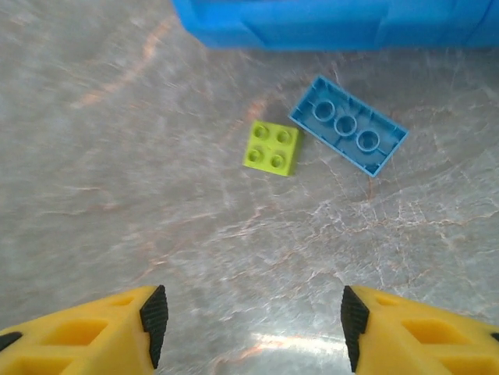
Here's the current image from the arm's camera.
From the camera's view, would pushing the small lime green brick at (x=272, y=148) on its right side make it slide toward the longer light blue brick at (x=347, y=125)?
No
In an unmirrored copy of the camera image, which side of the longer light blue brick at (x=347, y=125) would the small lime green brick at (x=272, y=148) appear on: right or left?
Left
